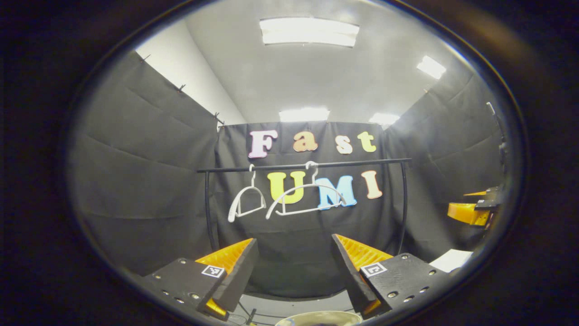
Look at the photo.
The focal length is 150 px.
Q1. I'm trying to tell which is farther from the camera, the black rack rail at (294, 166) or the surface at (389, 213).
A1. the surface at (389, 213)

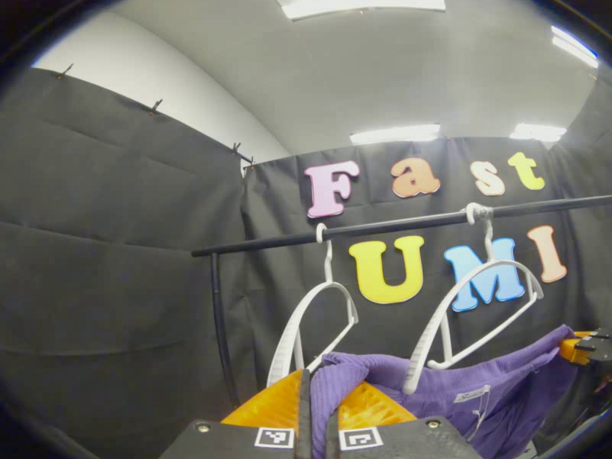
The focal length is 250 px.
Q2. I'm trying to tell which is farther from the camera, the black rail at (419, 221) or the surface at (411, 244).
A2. the surface at (411, 244)

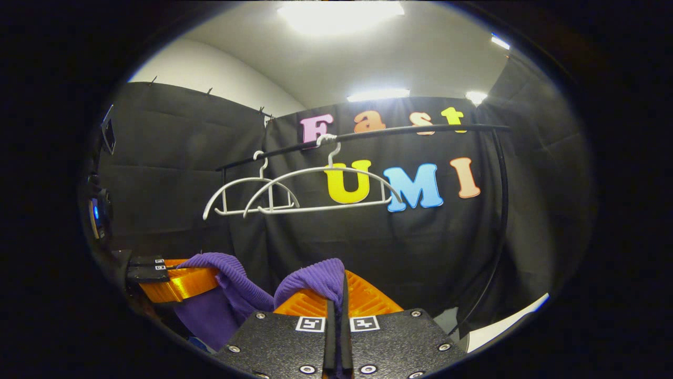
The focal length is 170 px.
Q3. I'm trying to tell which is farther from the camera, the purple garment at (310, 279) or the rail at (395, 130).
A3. the rail

